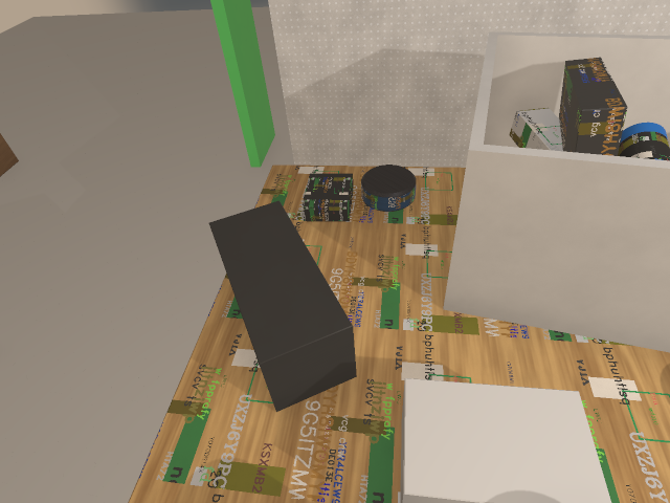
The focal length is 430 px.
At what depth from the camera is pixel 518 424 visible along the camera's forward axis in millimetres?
338

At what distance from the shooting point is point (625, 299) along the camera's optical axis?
1.416 ft

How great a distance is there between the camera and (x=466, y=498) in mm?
304

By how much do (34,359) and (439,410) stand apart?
1.638 meters

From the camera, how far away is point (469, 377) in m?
0.459

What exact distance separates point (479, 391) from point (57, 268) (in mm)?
1966

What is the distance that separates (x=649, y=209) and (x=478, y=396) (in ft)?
0.692

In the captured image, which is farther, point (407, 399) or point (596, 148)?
point (596, 148)

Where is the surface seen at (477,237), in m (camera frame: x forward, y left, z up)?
(0.434, -0.143, 0.014)

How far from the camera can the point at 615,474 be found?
15.06 inches

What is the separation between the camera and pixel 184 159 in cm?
240.0

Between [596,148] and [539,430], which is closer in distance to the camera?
[539,430]

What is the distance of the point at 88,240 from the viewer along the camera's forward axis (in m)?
1.956

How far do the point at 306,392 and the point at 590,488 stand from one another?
0.254 meters

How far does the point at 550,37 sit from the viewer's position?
0.547 metres

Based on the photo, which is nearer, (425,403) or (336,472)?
(425,403)

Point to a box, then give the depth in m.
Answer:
(285, 305), 0.427 m

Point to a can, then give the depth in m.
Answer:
(388, 188), 0.651 m

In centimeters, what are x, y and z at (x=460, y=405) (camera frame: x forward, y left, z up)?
(35.3, -10.2, -12.5)
